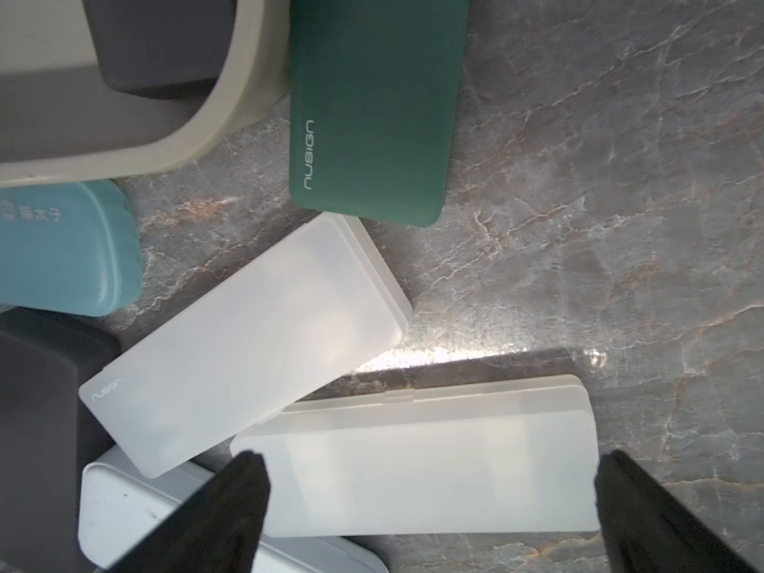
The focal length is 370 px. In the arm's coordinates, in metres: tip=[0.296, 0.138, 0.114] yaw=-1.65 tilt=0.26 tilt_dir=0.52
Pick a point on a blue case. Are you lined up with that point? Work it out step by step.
Blue case: at (39, 246)
Going straight down, the gripper lands at: (458, 315)
Gap right in the image ~ -0.225 m
Gap up in the image ~ 0.030 m
Image right, in the arm's axes = (cos(yaw), sin(yaw)) = (cos(-1.65), sin(-1.65)) = (-0.079, -0.997)
Image up, in the arm's axes = (-sin(yaw), cos(yaw)) = (0.997, -0.079)
Move = gap right * image right + gap up * image up = -0.225 * (-0.079, -0.997) + 0.030 * (0.997, -0.079) = (0.048, 0.222) m
Goal = tip + move = (0.296, 0.138) + (0.048, 0.222) = (0.344, 0.360) m
Distance to move = sqrt(0.048**2 + 0.222**2) = 0.227 m
Lined up (within 0.02 m)? 0.227 >= 0.02, so no
